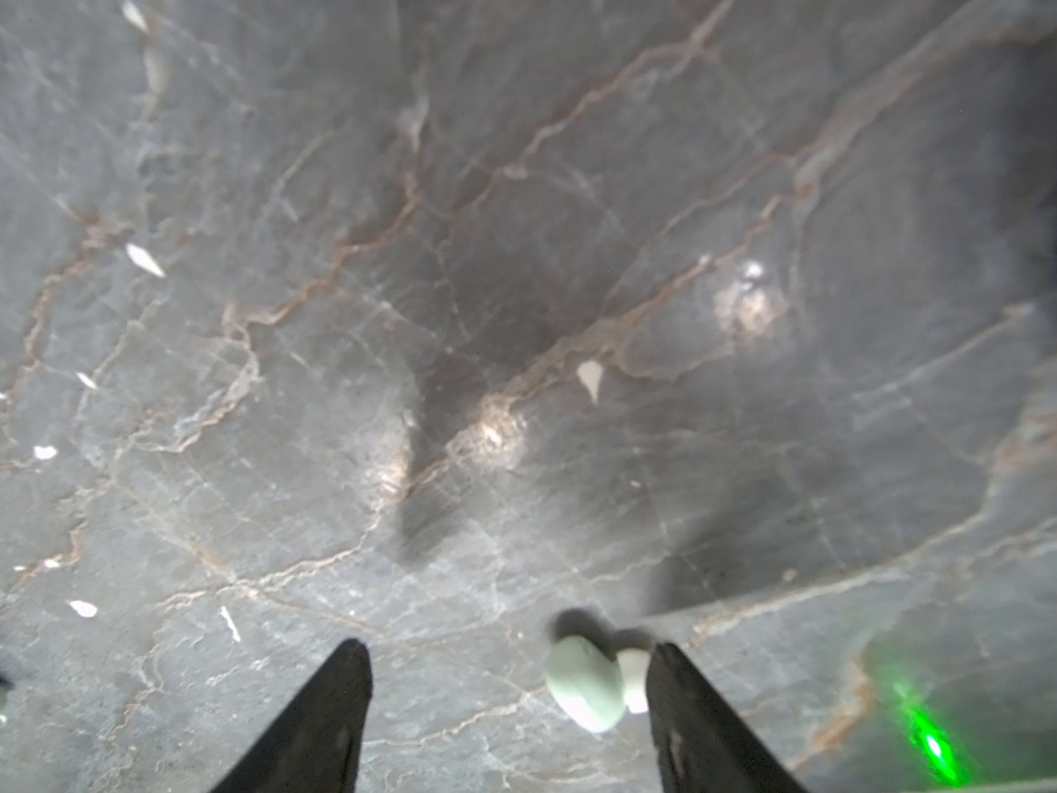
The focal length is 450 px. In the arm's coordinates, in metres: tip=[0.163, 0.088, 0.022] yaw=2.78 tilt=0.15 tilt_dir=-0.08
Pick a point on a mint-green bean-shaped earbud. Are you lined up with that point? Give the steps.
Mint-green bean-shaped earbud: pixel (584, 684)
Where the gripper would land: (515, 597)
Offset right in the image: about 0.017 m
Offset up in the image: about -0.014 m
Image right, in the arm's axes = (cos(yaw), sin(yaw)) = (cos(2.78), sin(2.78)) = (-0.935, 0.354)
Image up, in the arm's axes = (-sin(yaw), cos(yaw)) = (-0.354, -0.935)
Move = offset right * image right + offset up * image up = 0.017 * (-0.935, 0.354) + (-0.014) * (-0.354, -0.935) = (-0.011, 0.019) m
Target = tip + move = (0.163, 0.088) + (-0.011, 0.019) = (0.152, 0.107) m
Distance to move = sqrt((-0.011)^2 + 0.019^2) = 0.022 m
Lined up (within 0.02 m)? 0.022 >= 0.02, so no
